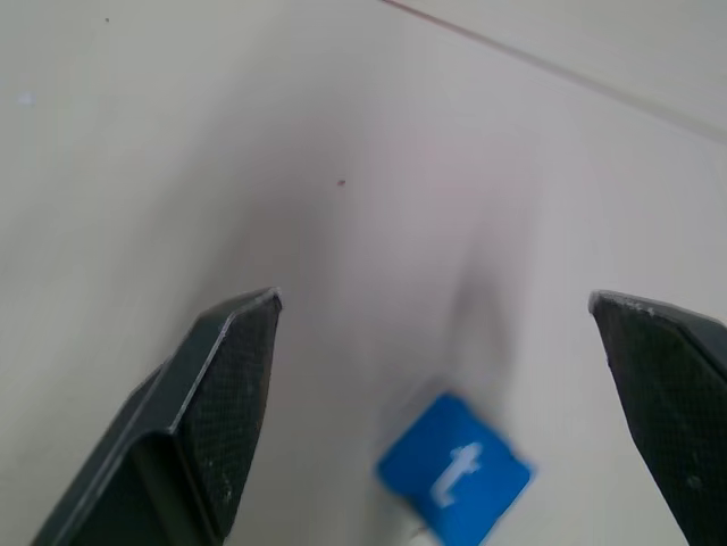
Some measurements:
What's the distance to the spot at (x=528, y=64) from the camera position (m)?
0.182
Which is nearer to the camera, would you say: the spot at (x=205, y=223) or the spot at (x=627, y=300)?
spot at (x=627, y=300)
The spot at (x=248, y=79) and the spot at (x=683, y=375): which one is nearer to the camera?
spot at (x=683, y=375)
